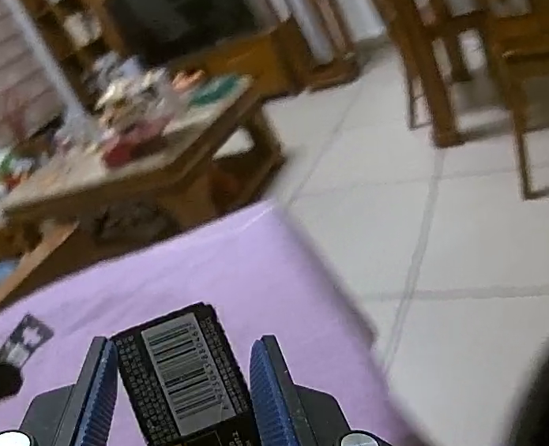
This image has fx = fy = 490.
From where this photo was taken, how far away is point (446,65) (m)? The depth is 2.54 meters.
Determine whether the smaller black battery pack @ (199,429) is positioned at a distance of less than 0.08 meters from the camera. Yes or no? No
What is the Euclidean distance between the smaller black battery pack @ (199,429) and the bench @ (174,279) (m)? My estimate is 0.35 meters.
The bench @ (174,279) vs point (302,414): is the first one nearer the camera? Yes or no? No
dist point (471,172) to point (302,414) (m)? It's about 1.86 meters.
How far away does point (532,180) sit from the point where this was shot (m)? Point (532,180) sits about 1.58 meters away.
